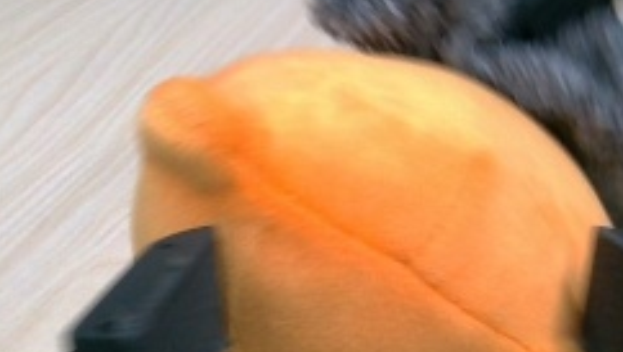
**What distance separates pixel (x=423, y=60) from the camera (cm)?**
15.2 cm or so.

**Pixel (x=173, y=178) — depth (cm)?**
9.9 cm.

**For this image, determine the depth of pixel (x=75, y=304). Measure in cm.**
Its depth is about 21.0 cm.

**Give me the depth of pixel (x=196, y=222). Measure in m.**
I'd estimate 0.097 m.

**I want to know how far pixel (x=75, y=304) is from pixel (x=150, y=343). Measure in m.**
It's about 0.162 m.

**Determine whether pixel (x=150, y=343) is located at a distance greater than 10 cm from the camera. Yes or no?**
No

